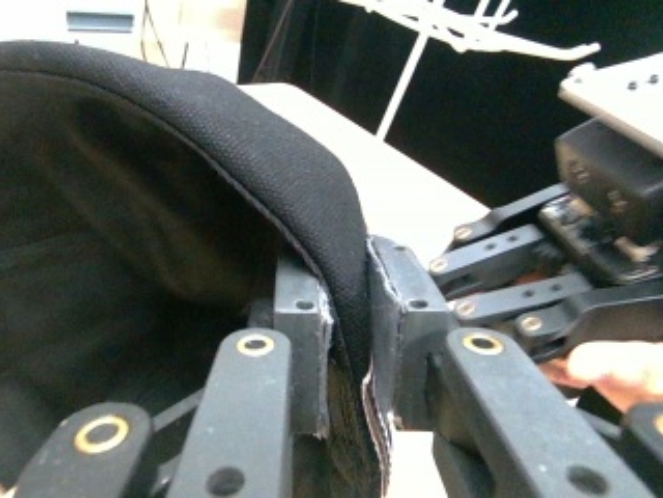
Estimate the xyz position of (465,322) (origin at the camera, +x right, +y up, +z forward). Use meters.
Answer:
(0.050, -0.028, 0.173)

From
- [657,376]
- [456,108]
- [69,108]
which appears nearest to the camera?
[69,108]

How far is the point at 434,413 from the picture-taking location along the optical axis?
0.256ft

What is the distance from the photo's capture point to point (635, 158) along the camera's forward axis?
16.1cm

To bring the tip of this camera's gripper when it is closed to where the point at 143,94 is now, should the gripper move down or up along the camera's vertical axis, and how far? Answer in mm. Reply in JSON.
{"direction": "up", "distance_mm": 24}

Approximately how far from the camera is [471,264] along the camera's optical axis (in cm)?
19.4

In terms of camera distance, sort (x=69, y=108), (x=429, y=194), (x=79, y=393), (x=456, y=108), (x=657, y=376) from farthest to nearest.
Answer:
(x=456, y=108) → (x=429, y=194) → (x=79, y=393) → (x=657, y=376) → (x=69, y=108)

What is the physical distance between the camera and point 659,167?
15.5cm

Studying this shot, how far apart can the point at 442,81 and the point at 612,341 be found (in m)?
1.21

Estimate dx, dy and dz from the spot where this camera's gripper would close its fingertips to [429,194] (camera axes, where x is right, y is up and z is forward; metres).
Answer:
(0.124, 0.063, 0.459)

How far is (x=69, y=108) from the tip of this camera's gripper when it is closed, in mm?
81

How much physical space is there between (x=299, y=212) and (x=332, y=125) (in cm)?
58.5

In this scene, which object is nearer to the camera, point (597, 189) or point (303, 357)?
point (303, 357)

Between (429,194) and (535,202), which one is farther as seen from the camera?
(429,194)

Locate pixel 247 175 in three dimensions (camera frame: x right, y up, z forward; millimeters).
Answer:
(-16, 14, 83)

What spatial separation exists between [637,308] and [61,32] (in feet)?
5.25

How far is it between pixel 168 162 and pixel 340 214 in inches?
3.91

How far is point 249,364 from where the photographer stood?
0.209 feet

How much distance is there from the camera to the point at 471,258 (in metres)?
0.20

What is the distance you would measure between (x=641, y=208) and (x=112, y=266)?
205 mm

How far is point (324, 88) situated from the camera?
5.042ft

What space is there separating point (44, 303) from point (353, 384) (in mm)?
153

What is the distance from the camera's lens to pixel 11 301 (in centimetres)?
16.9

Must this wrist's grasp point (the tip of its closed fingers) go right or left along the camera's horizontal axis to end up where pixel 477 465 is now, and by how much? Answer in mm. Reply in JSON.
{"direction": "right", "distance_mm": 25}

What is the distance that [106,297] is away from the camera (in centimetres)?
19.8

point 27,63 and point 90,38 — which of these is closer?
point 27,63

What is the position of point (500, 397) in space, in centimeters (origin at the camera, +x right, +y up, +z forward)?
(2.1, -1.9, 5.9)
